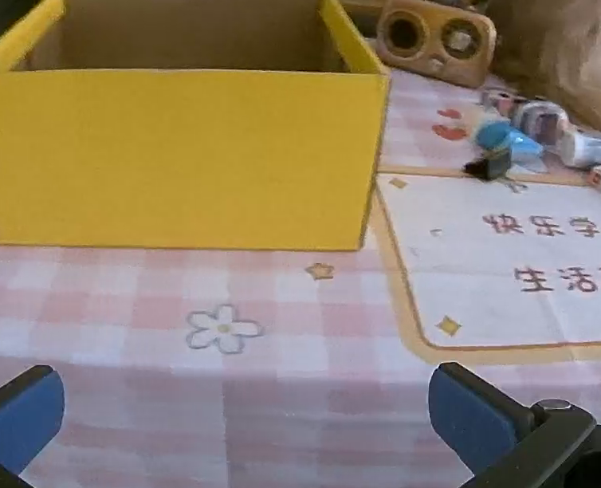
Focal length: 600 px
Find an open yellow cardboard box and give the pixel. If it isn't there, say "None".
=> (x=175, y=147)
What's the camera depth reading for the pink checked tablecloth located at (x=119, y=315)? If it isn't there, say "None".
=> 31.1 cm
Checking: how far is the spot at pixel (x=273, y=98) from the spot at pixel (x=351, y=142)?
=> 5.2 cm
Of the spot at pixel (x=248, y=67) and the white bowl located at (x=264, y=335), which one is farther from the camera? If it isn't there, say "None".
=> None
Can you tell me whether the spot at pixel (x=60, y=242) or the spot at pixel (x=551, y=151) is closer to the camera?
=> the spot at pixel (x=60, y=242)
